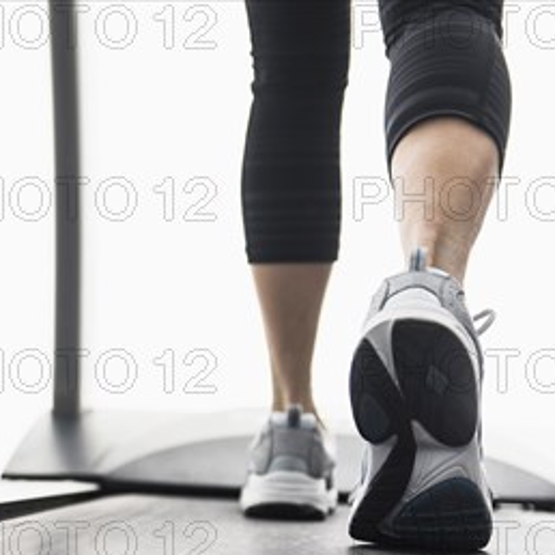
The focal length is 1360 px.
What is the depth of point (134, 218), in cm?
224.8
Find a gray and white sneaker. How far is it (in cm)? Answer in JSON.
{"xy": [420, 416], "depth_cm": 84.4}
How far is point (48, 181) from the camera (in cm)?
221.6
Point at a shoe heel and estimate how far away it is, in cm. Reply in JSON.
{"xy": [437, 379], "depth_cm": 83.6}
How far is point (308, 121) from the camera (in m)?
1.183
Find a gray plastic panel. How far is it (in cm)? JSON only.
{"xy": [231, 435], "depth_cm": 198.3}
